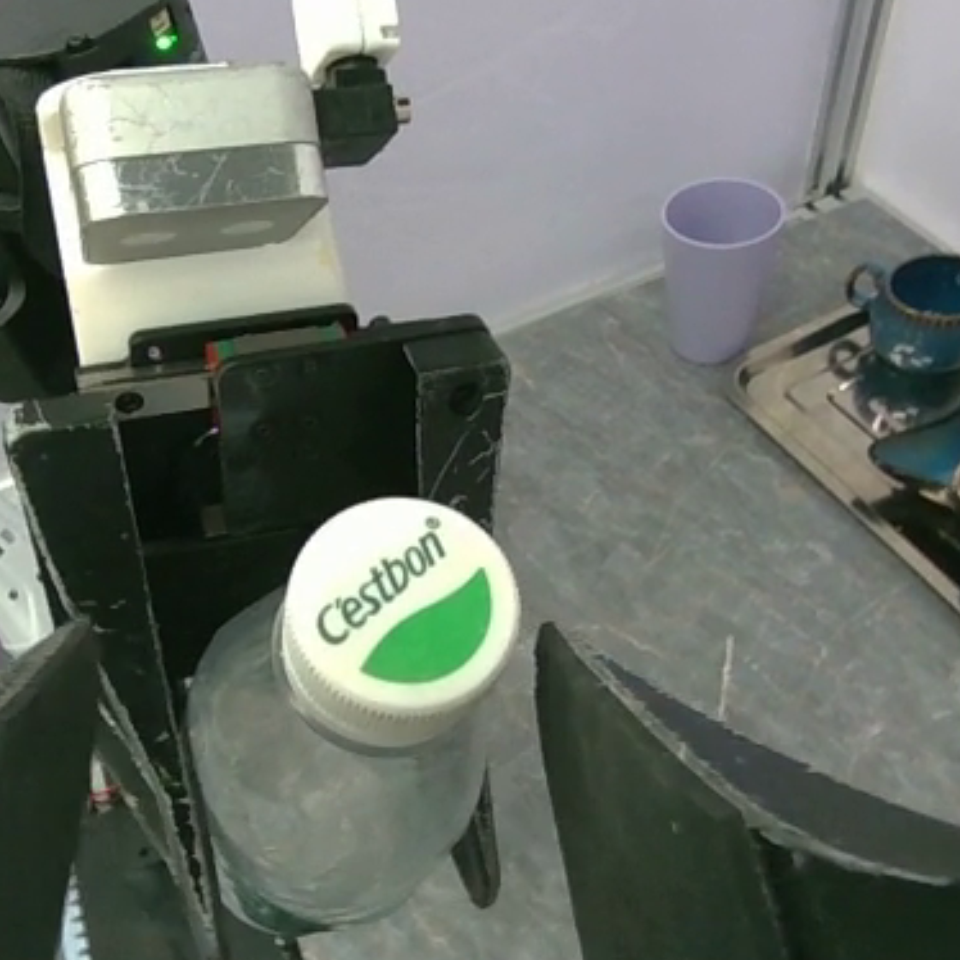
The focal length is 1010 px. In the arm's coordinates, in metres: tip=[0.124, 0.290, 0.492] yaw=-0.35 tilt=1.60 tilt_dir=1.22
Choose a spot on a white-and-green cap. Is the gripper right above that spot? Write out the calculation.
White-and-green cap: pixel (401, 594)
Spot straight below the gripper: (318, 647)
Offset right in the picture ≈ 0.014 m
Offset up in the picture ≈ -0.002 m
Picture right, in the arm's axes = (cos(yaw), sin(yaw)) = (cos(-0.35), sin(-0.35)) = (0.939, -0.343)
Picture up, in the arm's axes = (-sin(yaw), cos(yaw)) = (0.343, 0.939)
Move = offset right × picture right + offset up × picture up = 0.014 × (0.939, -0.343) + (-0.002) × (0.343, 0.939) = (0.012, -0.007) m
Goal = tip + move = (0.124, 0.290) + (0.012, -0.007) = (0.136, 0.283) m
Length of the move = √(0.012² + (-0.007)²) = 0.014 m
Lined up (within 0.02 m)? 0.014 < 0.02, so yes
